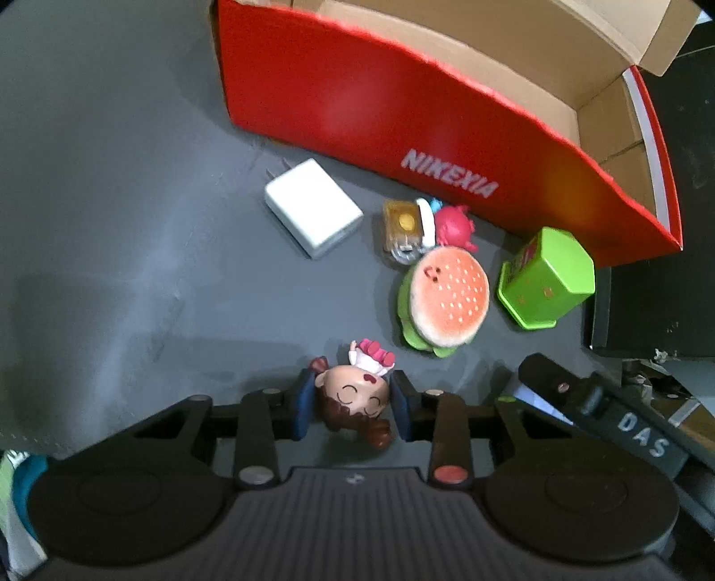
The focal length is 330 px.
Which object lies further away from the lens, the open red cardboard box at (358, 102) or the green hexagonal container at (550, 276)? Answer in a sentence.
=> Depth comparison of the open red cardboard box at (358, 102) and the green hexagonal container at (550, 276): the farther is the green hexagonal container.
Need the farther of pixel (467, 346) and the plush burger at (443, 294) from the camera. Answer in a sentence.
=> Out of pixel (467, 346) and the plush burger at (443, 294), the one further from the camera is pixel (467, 346).
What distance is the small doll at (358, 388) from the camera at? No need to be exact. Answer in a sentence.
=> Relative to the camera, the small doll at (358, 388) sits at a depth of 13 centimetres.
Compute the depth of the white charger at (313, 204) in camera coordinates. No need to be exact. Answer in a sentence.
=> Seen from the camera, the white charger at (313, 204) lies at a depth of 18 centimetres.
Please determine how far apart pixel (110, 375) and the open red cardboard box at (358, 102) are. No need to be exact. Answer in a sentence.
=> Measured in 3D, the distance from pixel (110, 375) to the open red cardboard box at (358, 102) is 19 centimetres.
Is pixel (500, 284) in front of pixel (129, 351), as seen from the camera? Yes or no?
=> No
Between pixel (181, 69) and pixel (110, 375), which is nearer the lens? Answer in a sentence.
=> Of the two, pixel (110, 375) and pixel (181, 69), the one nearest the camera is pixel (110, 375).
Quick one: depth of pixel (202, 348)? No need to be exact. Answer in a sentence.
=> The range from the camera to pixel (202, 348) is 17 centimetres.
